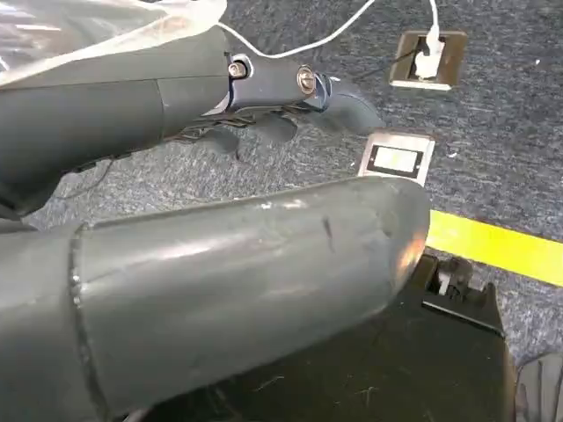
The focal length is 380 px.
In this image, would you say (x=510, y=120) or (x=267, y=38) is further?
(x=267, y=38)

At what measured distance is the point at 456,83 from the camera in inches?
26.72

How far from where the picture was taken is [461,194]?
2.003ft

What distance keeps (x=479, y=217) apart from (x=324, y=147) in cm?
30.4

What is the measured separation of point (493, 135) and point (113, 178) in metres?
0.803

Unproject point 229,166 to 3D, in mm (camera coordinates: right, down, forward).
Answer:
(-110, -93, 801)

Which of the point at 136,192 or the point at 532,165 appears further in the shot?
the point at 136,192

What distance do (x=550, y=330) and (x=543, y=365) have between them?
0.050m

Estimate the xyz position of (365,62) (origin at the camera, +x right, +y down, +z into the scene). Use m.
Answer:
(0.168, -0.296, 0.759)

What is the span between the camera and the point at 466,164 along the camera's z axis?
624mm

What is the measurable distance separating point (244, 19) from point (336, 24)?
23.9cm

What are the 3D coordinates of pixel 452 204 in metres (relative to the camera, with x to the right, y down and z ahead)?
(0.278, -0.011, 0.610)

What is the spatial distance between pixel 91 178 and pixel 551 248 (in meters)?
0.951

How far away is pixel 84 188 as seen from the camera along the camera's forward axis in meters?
0.920

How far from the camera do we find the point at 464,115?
0.654 m

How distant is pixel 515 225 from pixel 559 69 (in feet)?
0.944

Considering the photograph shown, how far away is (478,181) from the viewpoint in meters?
0.608

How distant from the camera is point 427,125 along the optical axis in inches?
26.38

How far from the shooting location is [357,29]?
79.4 centimetres

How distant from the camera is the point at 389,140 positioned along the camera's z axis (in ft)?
2.248
